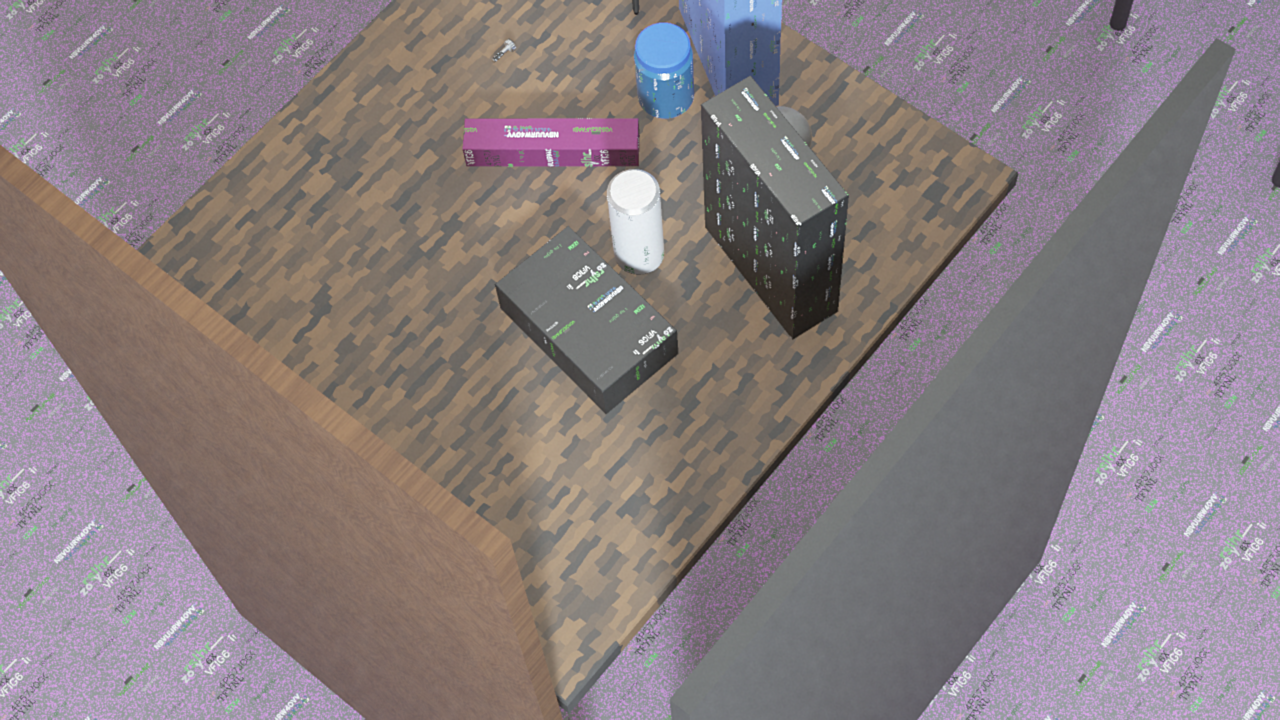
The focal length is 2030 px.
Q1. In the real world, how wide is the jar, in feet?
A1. Maybe 0.2 feet.

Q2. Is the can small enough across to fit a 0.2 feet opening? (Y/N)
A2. Y

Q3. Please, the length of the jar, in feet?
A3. Best guess, 0.4 feet.

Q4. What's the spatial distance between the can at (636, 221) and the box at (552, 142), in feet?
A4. approx 0.6 feet

